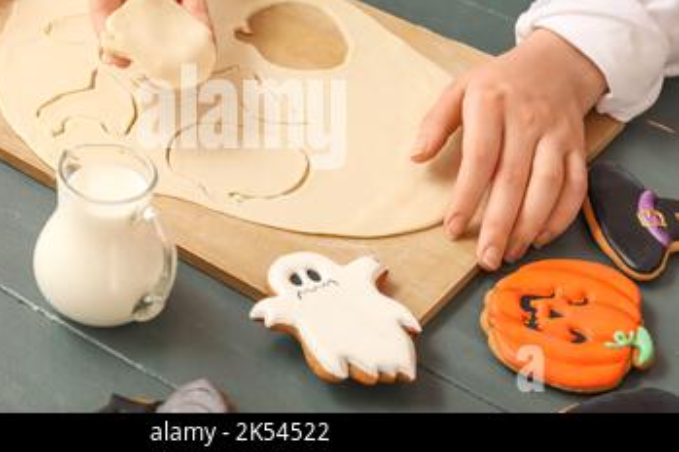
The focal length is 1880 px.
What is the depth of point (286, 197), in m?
1.247
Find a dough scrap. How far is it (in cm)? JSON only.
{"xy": [230, 2], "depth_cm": 143.3}
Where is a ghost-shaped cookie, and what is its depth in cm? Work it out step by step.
Location: (341, 318)
Opposite edges: (269, 269), (415, 369)
Span in the image = sqrt((415 - 269)**2 + (369 - 269)**2) = 177 px
Actual span ~ 10.6 cm
Depth = focal length * actual span / span in the image = 1880 * 10.6 / 177 = 112.6 cm
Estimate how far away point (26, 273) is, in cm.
117.0
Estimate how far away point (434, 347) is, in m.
1.157
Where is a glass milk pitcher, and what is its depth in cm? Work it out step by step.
Location: (106, 240)
Opposite edges: (102, 145), (107, 326)
Span in the image = sqrt((107 - 102)**2 + (326 - 145)**2) = 181 px
Actual span ~ 10.7 cm
Depth = focal length * actual span / span in the image = 1880 * 10.7 / 181 = 111.1 cm
